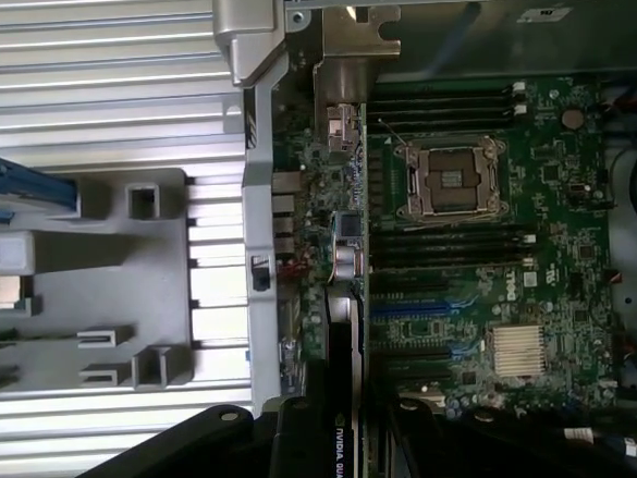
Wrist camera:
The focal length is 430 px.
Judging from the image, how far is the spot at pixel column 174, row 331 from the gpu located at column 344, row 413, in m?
0.296 m
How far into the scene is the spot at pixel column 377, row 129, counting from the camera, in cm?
39.1 cm
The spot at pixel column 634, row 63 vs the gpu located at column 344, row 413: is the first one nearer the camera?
no
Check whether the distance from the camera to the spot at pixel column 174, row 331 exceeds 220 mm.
yes
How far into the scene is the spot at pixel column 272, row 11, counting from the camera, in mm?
243 mm
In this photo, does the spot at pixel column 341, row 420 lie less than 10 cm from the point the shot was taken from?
no
